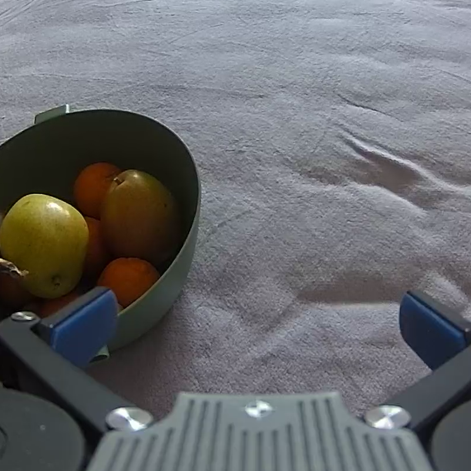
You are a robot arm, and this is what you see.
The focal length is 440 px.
is the yellow fruit at <140, 209> thinner than 0.1 meters across
True or false? Answer: True.
Depth reading at the grey-green bowl? Answer: 0.333 meters.
What's the camera's distance to the yellow-green round fruit at <42, 234>? Answer: 0.242 meters.
